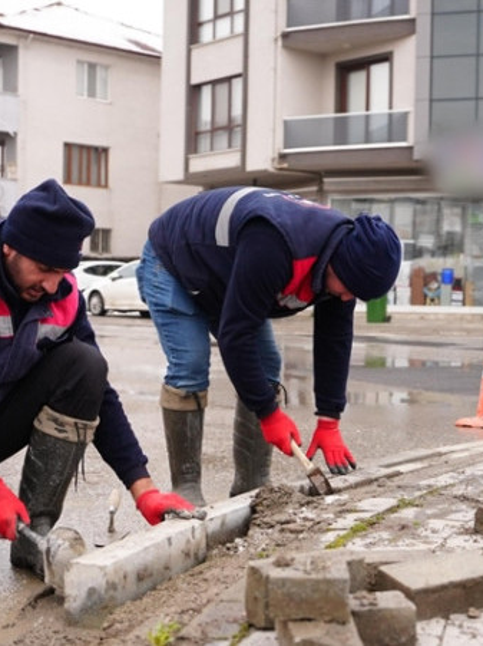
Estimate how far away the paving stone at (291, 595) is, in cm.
239.5
